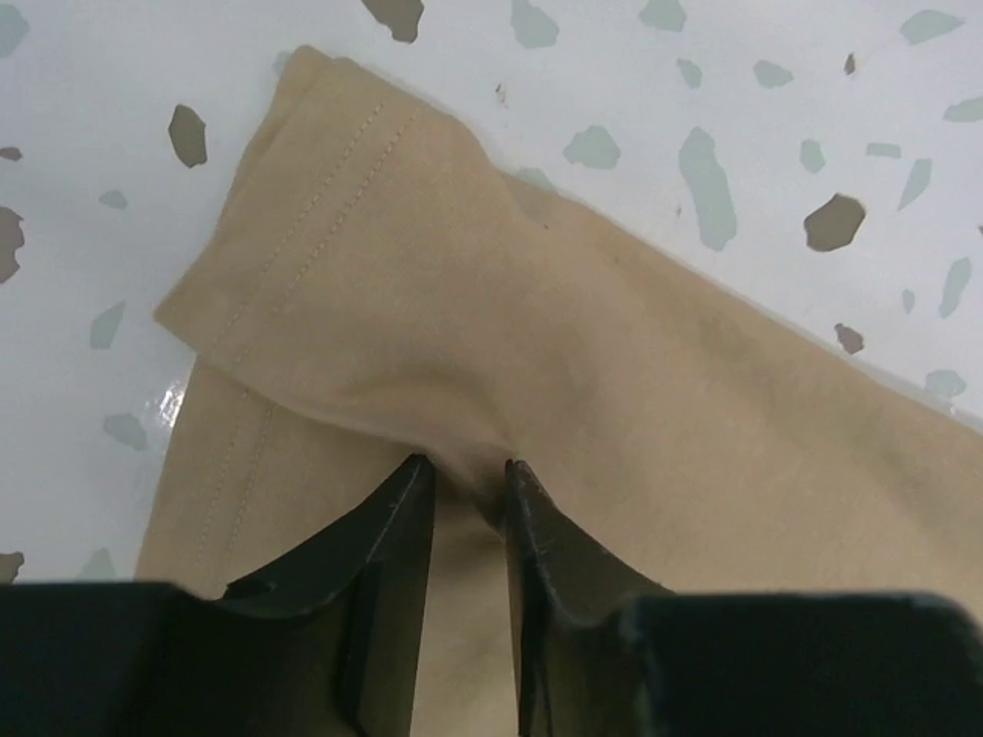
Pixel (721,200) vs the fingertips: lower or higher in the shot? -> In the shot, pixel (721,200) appears higher than the fingertips.
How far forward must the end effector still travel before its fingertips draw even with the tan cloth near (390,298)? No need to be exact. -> That'd be 4 centimetres.
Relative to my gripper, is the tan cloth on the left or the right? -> Should be left.
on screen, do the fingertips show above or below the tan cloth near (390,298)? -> The fingertips appear below the tan cloth near (390,298) in the image.
